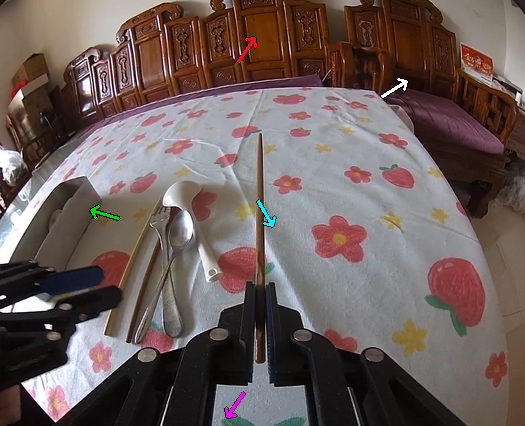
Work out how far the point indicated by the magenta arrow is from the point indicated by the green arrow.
345mm
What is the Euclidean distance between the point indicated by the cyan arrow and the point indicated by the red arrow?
1221mm
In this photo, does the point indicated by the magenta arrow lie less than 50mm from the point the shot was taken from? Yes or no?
No
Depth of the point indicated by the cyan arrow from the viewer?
238mm
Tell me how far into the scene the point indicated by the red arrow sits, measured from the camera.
982mm
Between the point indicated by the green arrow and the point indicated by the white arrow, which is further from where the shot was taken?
The point indicated by the white arrow
